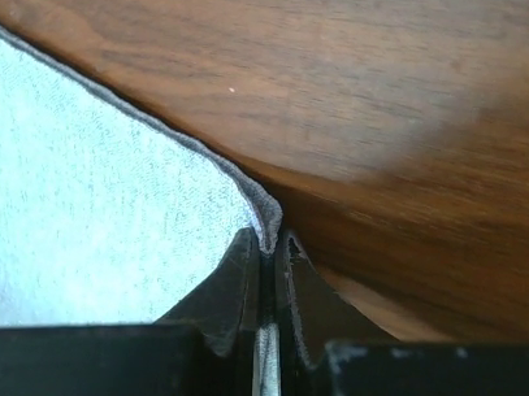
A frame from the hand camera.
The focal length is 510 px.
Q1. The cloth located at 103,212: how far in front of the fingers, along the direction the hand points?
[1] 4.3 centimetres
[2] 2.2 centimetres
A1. [1] 4.3 centimetres

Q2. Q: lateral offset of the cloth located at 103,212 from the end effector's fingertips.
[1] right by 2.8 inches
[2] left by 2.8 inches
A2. [2] left by 2.8 inches

